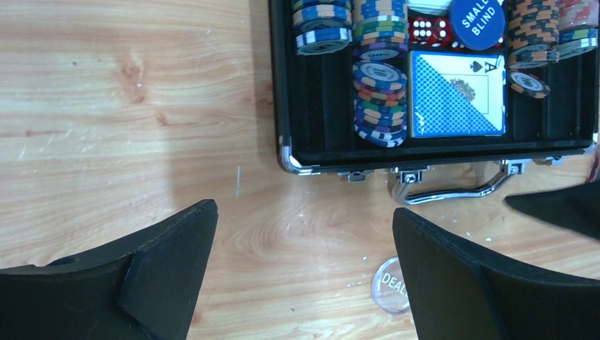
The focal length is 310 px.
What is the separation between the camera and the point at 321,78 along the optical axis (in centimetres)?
22.8

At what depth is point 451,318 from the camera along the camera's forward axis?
0.09 metres

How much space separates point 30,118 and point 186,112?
0.297 ft

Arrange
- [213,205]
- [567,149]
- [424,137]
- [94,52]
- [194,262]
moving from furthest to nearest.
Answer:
[567,149], [424,137], [94,52], [213,205], [194,262]

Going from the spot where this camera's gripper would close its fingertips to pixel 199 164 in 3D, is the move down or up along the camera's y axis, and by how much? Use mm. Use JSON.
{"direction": "up", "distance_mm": 24}

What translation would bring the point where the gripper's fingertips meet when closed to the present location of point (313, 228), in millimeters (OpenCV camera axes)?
(7, 25, 93)

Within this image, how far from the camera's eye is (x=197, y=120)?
0.21 meters

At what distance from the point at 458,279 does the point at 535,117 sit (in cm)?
26.5

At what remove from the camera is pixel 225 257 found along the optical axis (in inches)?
8.83

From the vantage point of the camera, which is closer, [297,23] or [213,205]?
[213,205]

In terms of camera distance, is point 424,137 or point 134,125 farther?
point 424,137

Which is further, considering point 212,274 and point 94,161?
point 212,274

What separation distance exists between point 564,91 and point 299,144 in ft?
0.86

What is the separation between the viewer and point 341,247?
251 mm

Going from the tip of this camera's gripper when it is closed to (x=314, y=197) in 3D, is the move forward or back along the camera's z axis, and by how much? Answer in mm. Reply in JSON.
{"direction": "forward", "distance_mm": 92}

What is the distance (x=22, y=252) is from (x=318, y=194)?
19.7cm

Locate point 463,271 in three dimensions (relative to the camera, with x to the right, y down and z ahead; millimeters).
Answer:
(43, 27, 82)

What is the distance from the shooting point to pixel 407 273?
125mm

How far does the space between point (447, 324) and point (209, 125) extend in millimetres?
185

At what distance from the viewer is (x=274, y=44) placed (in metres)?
0.20

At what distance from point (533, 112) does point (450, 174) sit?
9.3 cm

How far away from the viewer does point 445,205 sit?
0.912 feet

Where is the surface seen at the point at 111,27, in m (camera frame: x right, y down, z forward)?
(-0.125, -0.094, 0.195)

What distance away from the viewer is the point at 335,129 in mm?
230

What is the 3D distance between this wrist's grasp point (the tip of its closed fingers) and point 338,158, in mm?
66

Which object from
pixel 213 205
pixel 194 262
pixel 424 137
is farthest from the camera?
pixel 424 137

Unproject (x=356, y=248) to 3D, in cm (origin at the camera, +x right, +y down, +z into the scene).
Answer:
(4.2, 6.3, 25.5)
